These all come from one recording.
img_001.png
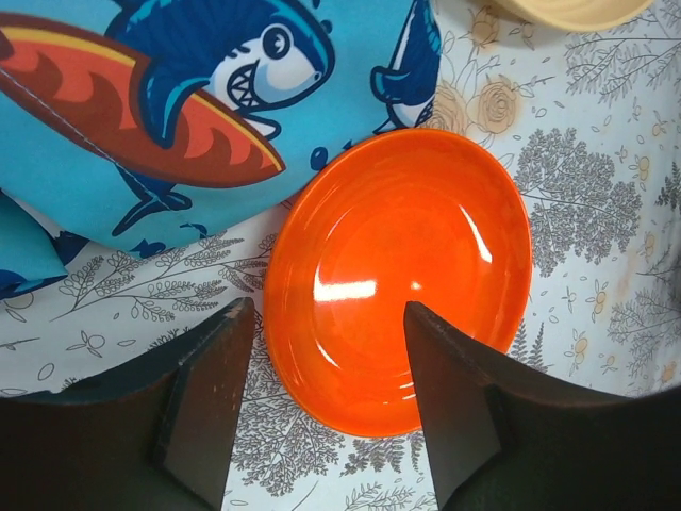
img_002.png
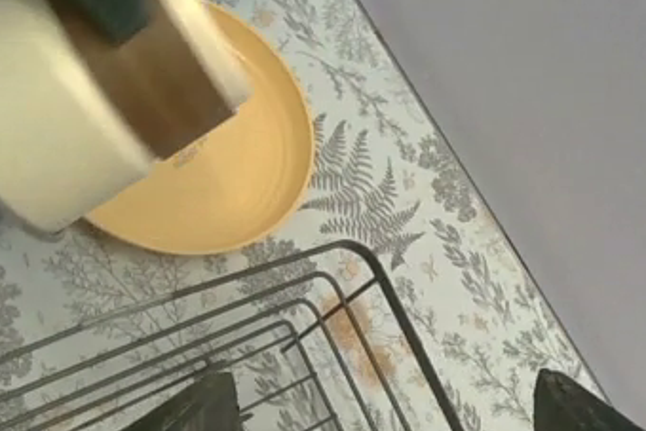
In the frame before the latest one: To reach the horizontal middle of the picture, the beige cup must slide left.
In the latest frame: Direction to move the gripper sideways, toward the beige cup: left.
